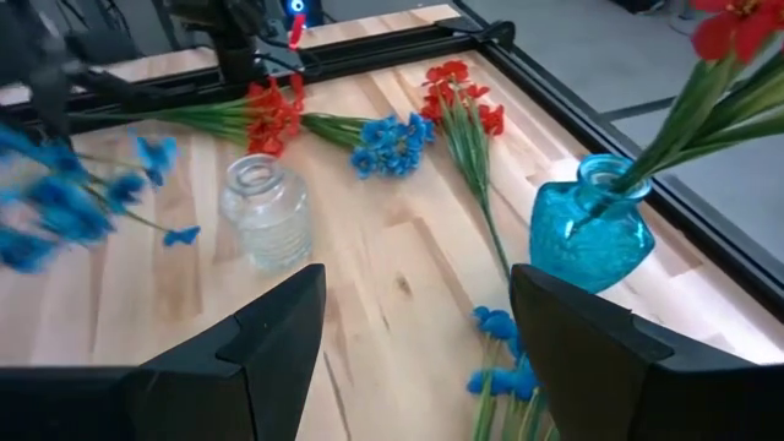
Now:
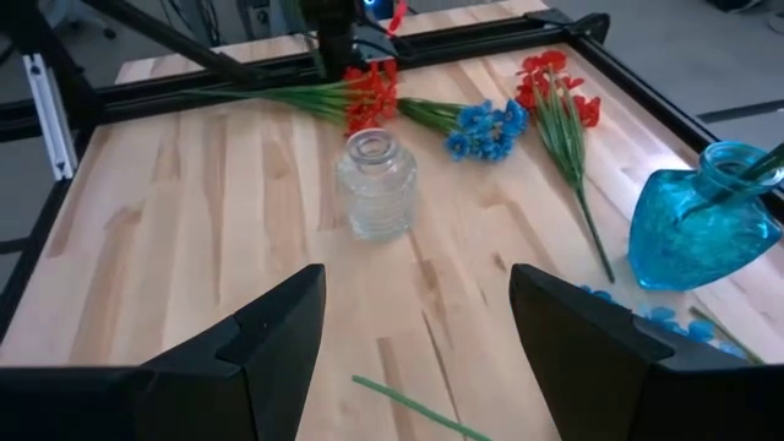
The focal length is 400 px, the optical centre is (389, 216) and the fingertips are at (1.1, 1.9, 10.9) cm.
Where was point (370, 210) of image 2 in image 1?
[259, 241]
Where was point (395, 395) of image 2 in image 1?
out of view
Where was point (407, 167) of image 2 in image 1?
[294, 194]
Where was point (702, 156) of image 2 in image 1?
[579, 169]
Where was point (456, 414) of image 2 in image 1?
out of view
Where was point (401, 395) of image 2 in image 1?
out of view
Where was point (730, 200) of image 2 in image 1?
[607, 212]
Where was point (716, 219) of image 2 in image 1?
[597, 232]
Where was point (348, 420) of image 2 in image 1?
out of view
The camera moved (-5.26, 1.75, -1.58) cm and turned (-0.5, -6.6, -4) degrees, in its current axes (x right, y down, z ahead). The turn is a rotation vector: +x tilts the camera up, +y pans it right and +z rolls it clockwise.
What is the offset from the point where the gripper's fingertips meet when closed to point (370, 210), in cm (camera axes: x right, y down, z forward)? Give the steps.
In image 1: (259, 241)
Lens distortion: small
With the camera's turn undone = (259, 241) rotated by (0.5, 6.6, 4) degrees = (307, 230)
Parallax in x = 307 - 370 = -63 px
Pixels from centre = 307 - 389 = -82 px
Depth = (focal length * move right - pixels from centre * move ahead) / parallax = (400 * (-5.26) - (-82) * (-1.58)) / (-63) = (-2104 - 129.56) / (-63) = -2233.56 / (-63) = 35.5 cm
Right of the camera = (x - centre x) * depth / focal length = (370 - 389) * 35.5 / 400 = -1.7 cm
Down from the camera = (y - centre y) * depth / focal length = (210 - 216) * 35.5 / 400 = -0.5 cm
From the fingertips = (right, down, depth) - fingertips = (-1.7, -0.5, 35.5) - (1.1, 1.9, 10.9) = (-2.8, -2.4, 24.6) cm
Between the fingers? no
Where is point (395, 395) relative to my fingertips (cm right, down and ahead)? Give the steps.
In image 1: out of view, so can't triangulate
Depth ≈ 29.0 cm
Right of the camera = (x - centre x) * depth / focal length = (395 - 389) * 29.0 / 400 = 0.4 cm
Down from the camera = (y - centre y) * depth / focal length = (395 - 216) * 29.0 / 400 = 13.0 cm
From the fingertips = (right, down, depth) - fingertips = (0.4, 13.0, 29.0) - (1.1, 1.9, 10.9) = (-0.7, 11.1, 18.1) cm
Between the fingers? no
